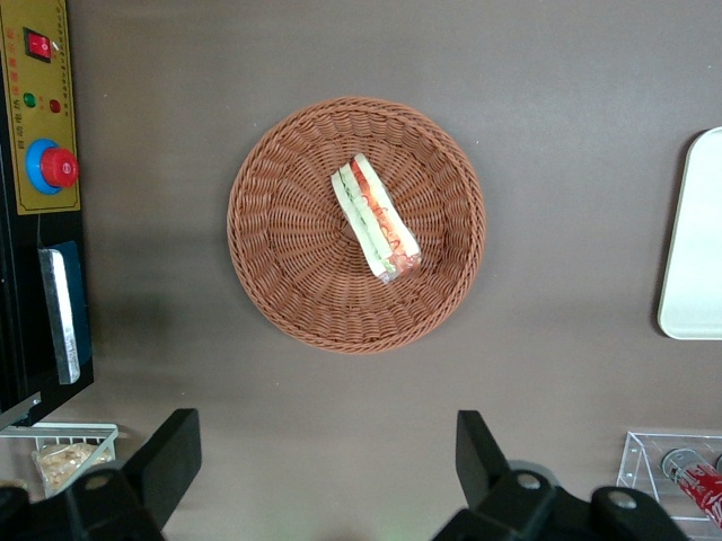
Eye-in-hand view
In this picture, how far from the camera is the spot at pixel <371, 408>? 61.1 centimetres
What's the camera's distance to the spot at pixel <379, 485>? 64.2 centimetres
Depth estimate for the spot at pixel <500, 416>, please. 61.0 centimetres
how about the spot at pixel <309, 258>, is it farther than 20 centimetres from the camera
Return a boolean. true
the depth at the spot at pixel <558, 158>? 52.5 centimetres
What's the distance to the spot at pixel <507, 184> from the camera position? 53.3 centimetres
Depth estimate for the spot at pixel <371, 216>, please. 45.4 centimetres
